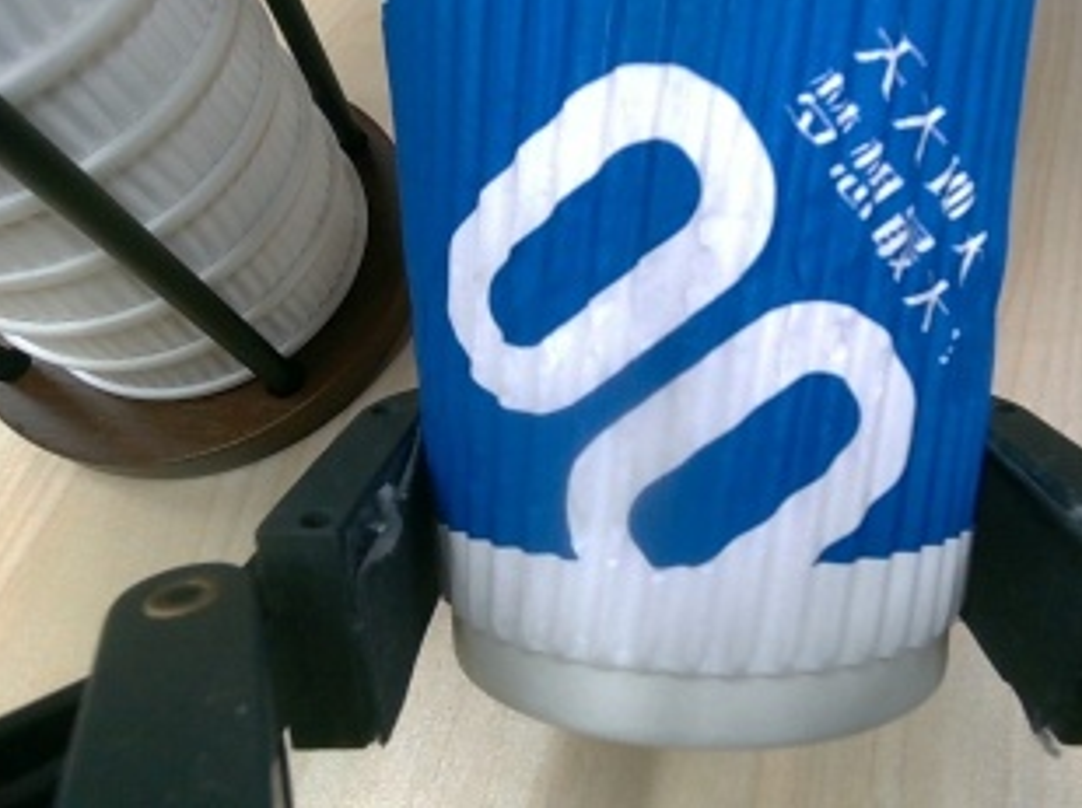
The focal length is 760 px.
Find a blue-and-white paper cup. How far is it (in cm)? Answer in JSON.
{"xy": [709, 145], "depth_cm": 5.5}
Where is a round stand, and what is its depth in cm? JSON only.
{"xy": [166, 438], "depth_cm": 16.0}
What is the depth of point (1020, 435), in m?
0.076
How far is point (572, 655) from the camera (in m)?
0.068
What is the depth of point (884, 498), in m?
0.065
